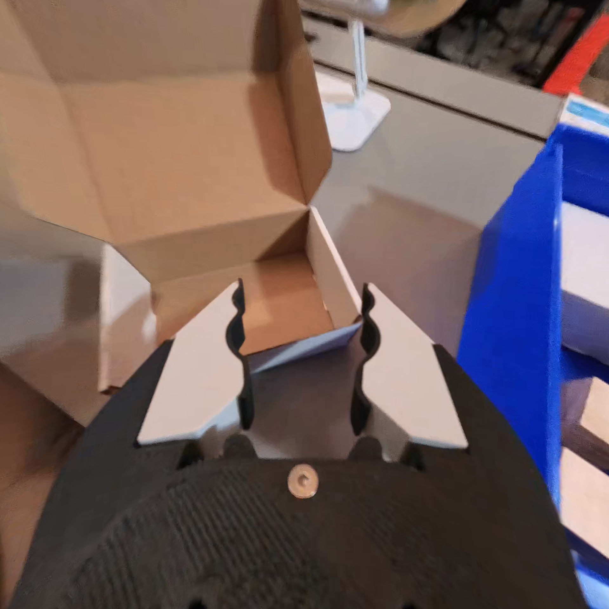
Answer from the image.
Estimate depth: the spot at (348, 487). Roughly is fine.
5 cm
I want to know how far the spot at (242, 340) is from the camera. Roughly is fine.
11 cm
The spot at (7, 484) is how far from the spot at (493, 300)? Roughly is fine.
41 cm
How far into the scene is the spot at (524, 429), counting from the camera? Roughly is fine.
11 cm
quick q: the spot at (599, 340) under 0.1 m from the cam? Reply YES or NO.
NO
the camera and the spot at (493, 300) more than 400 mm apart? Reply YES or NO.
NO
